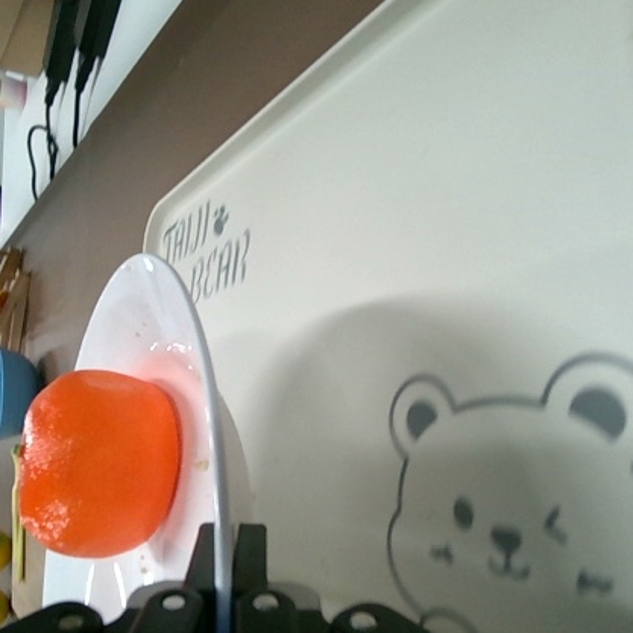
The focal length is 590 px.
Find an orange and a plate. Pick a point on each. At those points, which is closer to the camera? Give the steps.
Orange: pixel (100, 431), depth ≈ 20.3 cm
Plate: pixel (144, 333), depth ≈ 23.1 cm
Comparison: 20.3 < 23.1
Closer: orange
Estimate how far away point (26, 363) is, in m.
0.819
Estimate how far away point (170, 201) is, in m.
0.442
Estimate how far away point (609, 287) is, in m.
0.170
